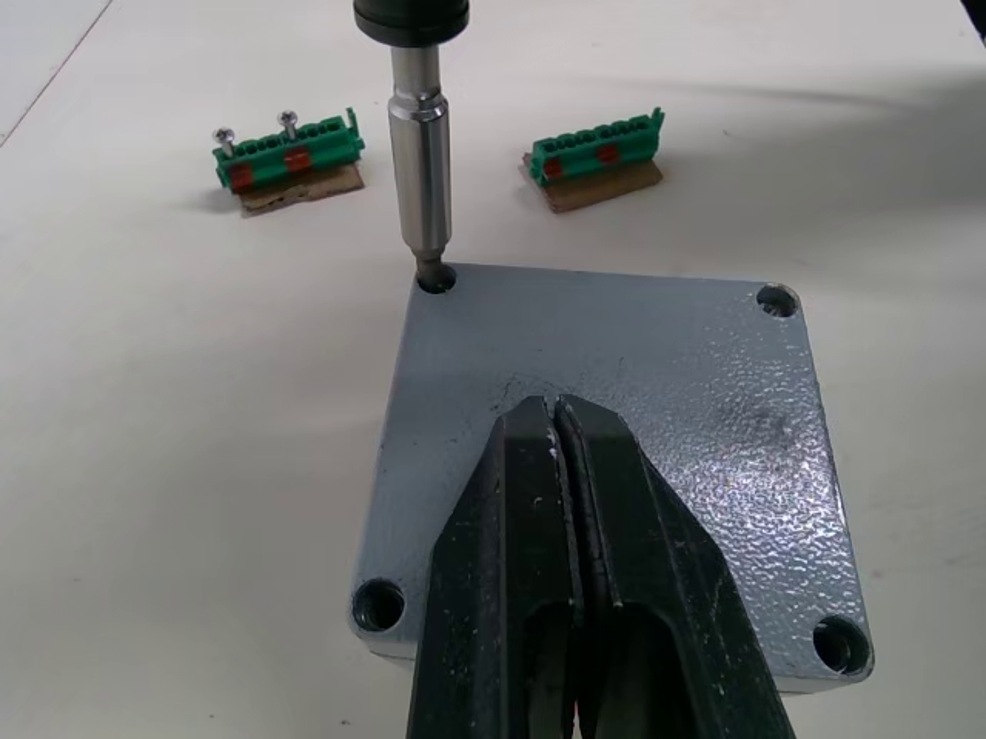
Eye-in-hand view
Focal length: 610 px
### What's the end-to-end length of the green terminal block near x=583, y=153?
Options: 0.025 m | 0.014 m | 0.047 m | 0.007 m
0.047 m

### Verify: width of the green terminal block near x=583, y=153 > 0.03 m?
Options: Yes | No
No

